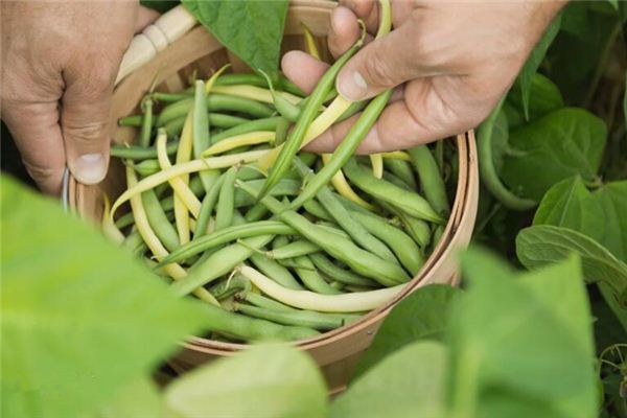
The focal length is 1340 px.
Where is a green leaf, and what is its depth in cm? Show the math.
Location: (411, 323)
Endpoints: (352, 377), (456, 287)
Size in the image = √((456 − 352)² + (377 − 287)²) = 138 px
True size ≈ 7.7 cm
Depth = focal length × true size / size in the image = 1340 × 7.7 / 138 = 74.8 cm
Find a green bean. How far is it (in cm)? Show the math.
Location: (335, 245)
Endpoints: (237, 184), (402, 282)
Size in the image = √((402 − 237)² + (282 − 184)²) = 192 px
True size ≈ 14.1 cm
Depth = focal length × true size / size in the image = 1340 × 14.1 / 192 = 98.4 cm
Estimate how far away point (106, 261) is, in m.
0.549
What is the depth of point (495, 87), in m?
0.955
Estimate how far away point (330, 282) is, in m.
1.015
